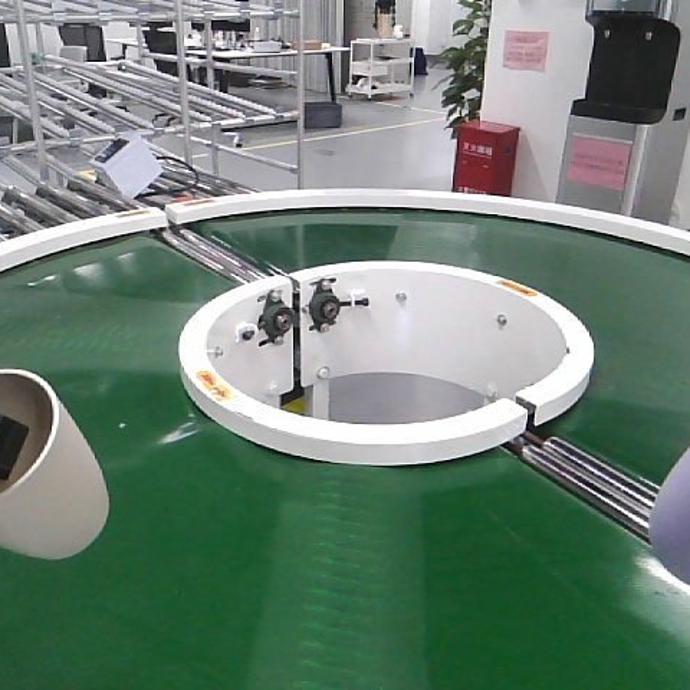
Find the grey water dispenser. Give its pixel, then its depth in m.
(627, 154), 3.320 m
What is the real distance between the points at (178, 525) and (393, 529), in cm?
23.2
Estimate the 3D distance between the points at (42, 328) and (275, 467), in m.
0.583
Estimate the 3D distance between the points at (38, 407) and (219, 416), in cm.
53.0
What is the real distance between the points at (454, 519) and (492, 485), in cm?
8.3
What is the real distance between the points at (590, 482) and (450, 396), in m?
1.599
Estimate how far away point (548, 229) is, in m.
1.741
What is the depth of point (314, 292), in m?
1.327
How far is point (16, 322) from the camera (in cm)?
123.5
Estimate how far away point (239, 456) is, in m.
0.880
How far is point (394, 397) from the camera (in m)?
2.521
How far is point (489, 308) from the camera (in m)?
1.292
